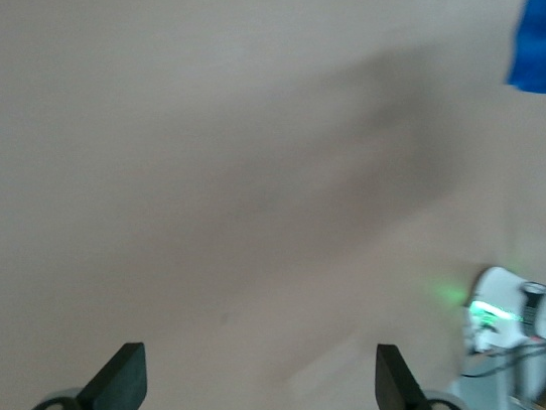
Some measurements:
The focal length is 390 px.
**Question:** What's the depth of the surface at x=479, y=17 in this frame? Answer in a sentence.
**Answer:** The range from the camera to the surface at x=479, y=17 is 80.8 centimeters.

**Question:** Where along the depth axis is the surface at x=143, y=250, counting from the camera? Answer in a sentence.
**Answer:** Looking through the camera, the surface at x=143, y=250 is about 52.7 centimeters away.

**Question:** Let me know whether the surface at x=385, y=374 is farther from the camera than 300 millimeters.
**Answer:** no

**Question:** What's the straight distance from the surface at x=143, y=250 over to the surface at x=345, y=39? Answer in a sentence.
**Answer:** In the real scene, the surface at x=143, y=250 and the surface at x=345, y=39 are separated by 45.7 centimeters, point to point.

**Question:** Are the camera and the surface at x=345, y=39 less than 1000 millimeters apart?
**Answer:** yes

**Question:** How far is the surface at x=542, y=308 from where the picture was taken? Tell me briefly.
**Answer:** The depth of the surface at x=542, y=308 is 82.9 centimeters.

